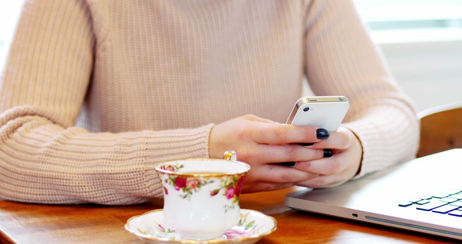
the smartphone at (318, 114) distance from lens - 74.7 cm
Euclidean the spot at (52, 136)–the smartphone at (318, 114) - 32.6 cm
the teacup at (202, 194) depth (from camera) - 62.9 cm
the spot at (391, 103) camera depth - 105.8 cm
